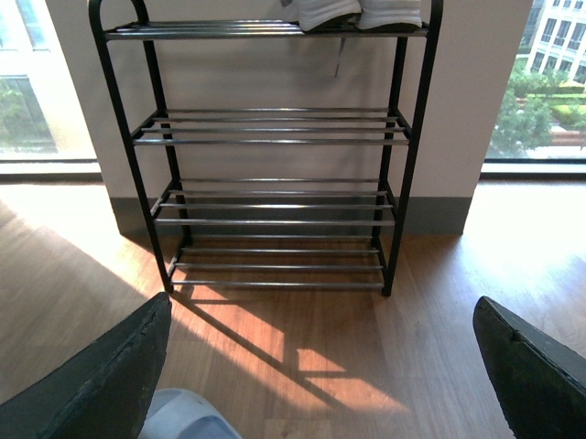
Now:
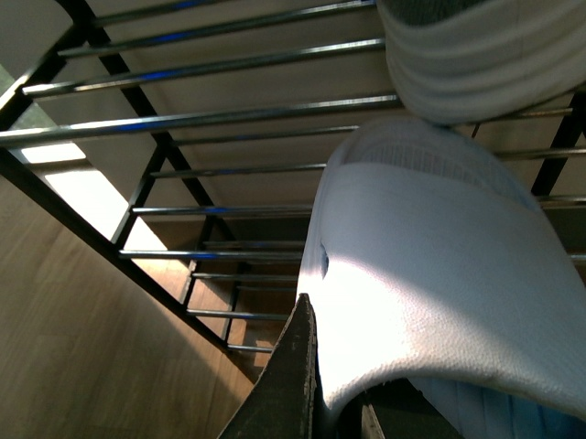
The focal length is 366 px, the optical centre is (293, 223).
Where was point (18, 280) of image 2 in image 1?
out of view
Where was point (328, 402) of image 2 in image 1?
moved
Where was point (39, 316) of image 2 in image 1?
out of view
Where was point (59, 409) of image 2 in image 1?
out of view
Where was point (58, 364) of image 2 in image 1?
out of view
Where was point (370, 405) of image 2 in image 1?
on the gripper
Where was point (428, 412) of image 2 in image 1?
on the gripper
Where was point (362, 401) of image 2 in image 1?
on the gripper
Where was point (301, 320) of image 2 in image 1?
on the gripper
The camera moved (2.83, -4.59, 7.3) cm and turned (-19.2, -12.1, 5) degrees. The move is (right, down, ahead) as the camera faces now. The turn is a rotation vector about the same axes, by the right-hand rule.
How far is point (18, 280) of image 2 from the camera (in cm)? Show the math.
Same point in image 1: out of view, so can't triangulate
Depth: about 82.8 cm
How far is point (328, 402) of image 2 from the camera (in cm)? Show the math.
Same point in image 1: it moved, so can't triangulate
Depth: about 6.5 cm
